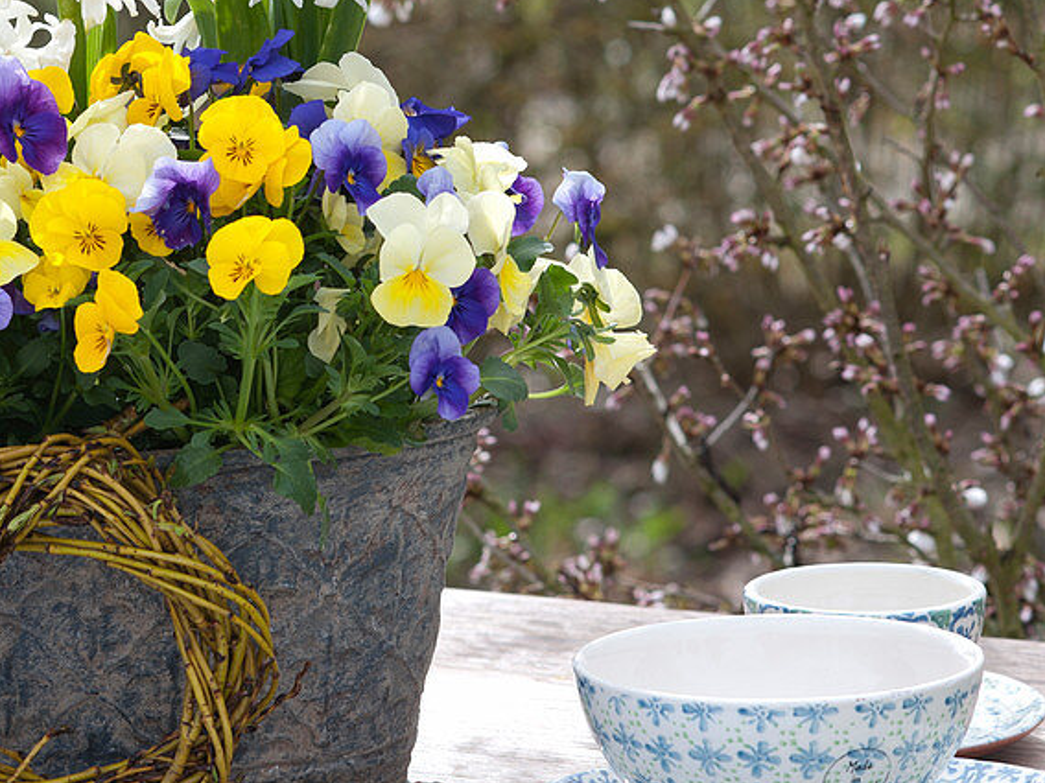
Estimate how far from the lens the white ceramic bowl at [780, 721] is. Approx. 1.25 meters
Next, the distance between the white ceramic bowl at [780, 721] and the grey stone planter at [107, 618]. Approx. 0.27 meters
